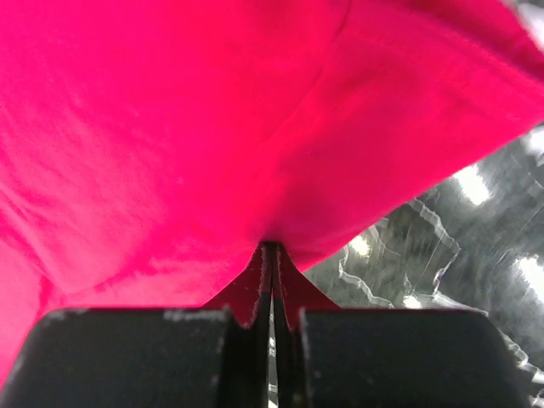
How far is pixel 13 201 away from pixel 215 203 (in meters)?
0.108

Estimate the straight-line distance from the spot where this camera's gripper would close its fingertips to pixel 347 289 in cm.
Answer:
4.0

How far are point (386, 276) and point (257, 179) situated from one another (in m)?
0.071

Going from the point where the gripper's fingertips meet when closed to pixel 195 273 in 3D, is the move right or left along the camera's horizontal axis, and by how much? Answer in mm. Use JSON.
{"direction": "left", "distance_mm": 37}

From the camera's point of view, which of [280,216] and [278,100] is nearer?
[278,100]

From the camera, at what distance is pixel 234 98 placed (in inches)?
4.43

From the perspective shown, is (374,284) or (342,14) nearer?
(342,14)

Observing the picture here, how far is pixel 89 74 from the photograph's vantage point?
12.1 centimetres

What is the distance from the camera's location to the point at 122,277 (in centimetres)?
17.6

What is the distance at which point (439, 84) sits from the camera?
9.5 centimetres

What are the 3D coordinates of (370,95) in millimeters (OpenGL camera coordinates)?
(29, 34, -102)

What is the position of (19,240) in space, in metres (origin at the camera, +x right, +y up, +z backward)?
(-0.140, -0.018, -0.180)

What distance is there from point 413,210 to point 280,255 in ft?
0.174

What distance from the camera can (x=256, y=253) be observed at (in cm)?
13.1

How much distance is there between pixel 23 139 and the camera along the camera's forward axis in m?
0.143

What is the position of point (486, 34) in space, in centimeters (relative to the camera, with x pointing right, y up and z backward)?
(5.6, 4.6, -8.7)

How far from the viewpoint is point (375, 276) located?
0.147m

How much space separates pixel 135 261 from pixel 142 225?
0.97 inches

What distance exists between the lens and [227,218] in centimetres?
14.0

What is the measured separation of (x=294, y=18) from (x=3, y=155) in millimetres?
143

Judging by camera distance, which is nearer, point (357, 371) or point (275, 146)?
point (357, 371)

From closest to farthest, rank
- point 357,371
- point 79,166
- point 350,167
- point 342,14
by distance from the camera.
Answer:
point 357,371 < point 342,14 < point 350,167 < point 79,166

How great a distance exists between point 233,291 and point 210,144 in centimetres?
5.8

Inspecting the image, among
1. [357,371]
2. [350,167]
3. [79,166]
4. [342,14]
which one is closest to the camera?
[357,371]

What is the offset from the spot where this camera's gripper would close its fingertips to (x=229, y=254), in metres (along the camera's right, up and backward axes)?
(-0.019, -0.002, -0.001)

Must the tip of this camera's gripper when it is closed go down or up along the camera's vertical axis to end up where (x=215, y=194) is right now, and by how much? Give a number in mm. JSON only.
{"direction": "up", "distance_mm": 25}

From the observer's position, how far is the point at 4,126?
0.141 meters
